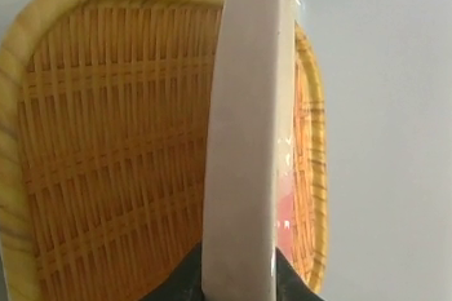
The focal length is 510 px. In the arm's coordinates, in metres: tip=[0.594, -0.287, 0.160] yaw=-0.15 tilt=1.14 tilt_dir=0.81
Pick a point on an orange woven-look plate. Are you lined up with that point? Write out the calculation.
Orange woven-look plate: at (101, 80)
Spot straight below the gripper: (93, 237)
Error right in the picture ≈ 0.001 m
Error up in the picture ≈ 0.060 m
Picture right, in the arm's axes = (cos(yaw), sin(yaw)) = (cos(-0.15), sin(-0.15)) = (0.989, -0.149)
Picture up, in the arm's axes = (-sin(yaw), cos(yaw)) = (0.149, 0.989)
Move = error right × picture right + error up × picture up = 0.001 × (0.989, -0.149) + 0.060 × (0.149, 0.989) = (0.010, 0.059) m
Target = tip + move = (0.594, -0.287) + (0.010, 0.059) = (0.604, -0.228) m
Length of the move = √(0.010² + 0.059²) = 0.060 m
Lined up (within 0.02 m)? 0.060 ≥ 0.02, so no
